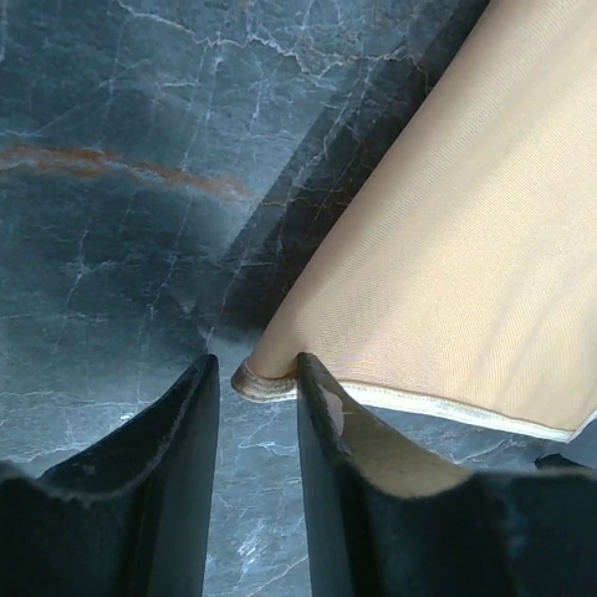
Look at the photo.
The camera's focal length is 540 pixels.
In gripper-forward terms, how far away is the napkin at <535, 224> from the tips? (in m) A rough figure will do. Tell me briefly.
About 0.05 metres along the axis.
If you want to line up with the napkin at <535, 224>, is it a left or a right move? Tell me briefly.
Pretty sure it's right.
